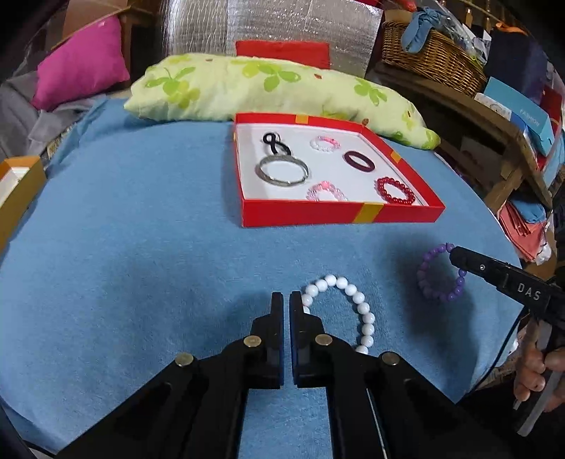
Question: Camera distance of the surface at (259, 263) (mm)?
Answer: The depth is 175 mm.

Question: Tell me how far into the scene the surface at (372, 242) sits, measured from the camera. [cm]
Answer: It's 20.7 cm away.

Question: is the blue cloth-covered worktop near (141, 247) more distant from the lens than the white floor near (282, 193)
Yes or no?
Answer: No.

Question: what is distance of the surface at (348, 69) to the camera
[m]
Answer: Approximately 0.759 m.

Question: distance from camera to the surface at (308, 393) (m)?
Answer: Somewhere near 0.120 m.

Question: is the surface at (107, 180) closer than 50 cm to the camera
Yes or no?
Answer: Yes.

